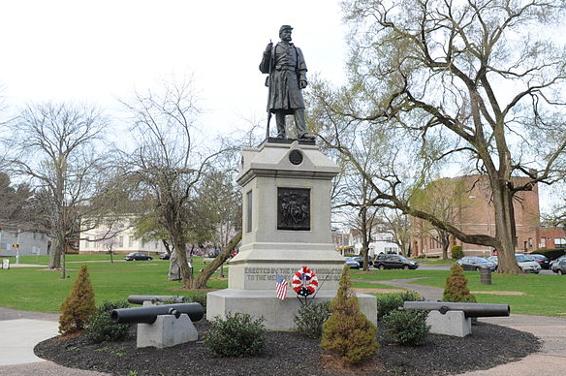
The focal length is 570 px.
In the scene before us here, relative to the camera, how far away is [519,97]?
3464cm

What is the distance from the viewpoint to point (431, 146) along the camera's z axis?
32961 mm

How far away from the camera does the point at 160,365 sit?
7261 mm

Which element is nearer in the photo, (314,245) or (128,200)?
(314,245)

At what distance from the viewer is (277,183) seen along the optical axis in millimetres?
10526

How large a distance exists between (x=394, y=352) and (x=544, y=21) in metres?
29.8

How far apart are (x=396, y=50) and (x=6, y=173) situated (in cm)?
2740

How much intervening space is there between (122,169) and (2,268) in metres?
35.8

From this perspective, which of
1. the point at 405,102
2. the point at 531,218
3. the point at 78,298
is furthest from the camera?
the point at 531,218

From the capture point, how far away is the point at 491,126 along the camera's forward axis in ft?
115

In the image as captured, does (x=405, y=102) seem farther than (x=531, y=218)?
No

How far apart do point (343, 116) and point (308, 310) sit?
78.9 ft

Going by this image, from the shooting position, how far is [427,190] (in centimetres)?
3336

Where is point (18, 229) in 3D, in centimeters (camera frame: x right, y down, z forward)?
(-2546, 396, 5549)

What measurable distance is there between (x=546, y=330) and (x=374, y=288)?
18321 mm

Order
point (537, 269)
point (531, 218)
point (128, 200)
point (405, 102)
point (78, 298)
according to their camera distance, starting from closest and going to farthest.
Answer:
point (78, 298) → point (128, 200) → point (405, 102) → point (537, 269) → point (531, 218)

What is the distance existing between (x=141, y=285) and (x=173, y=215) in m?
6.30

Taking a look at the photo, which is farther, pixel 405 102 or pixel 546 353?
pixel 405 102

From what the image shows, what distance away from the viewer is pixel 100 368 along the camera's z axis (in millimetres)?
7404

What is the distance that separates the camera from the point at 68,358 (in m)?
8.16

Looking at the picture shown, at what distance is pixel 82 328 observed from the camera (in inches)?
389

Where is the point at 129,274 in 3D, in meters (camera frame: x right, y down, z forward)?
(-11.72, 6.61, 43.91)

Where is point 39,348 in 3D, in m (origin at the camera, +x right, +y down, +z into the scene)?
(-3.91, 2.57, 9.27)
